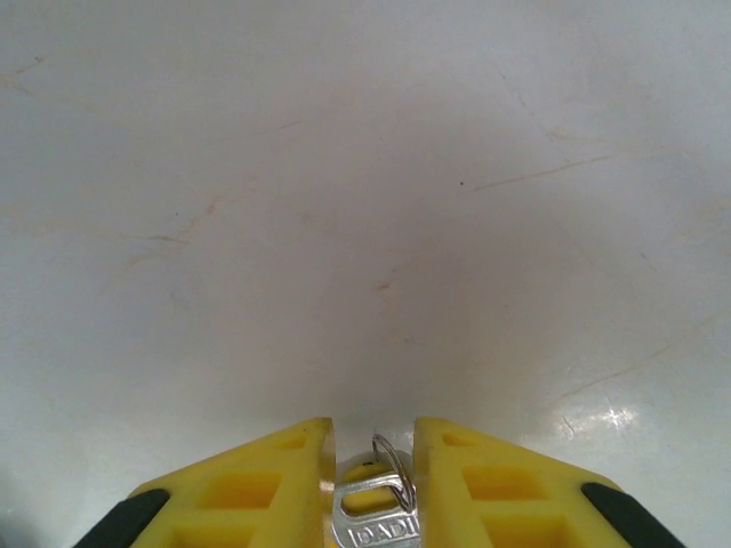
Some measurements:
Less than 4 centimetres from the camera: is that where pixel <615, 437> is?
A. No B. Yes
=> A
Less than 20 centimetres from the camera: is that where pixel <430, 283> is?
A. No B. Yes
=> B
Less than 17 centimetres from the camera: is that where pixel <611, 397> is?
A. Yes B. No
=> A
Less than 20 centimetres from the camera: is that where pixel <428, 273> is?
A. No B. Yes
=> B
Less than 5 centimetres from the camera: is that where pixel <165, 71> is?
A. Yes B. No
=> B
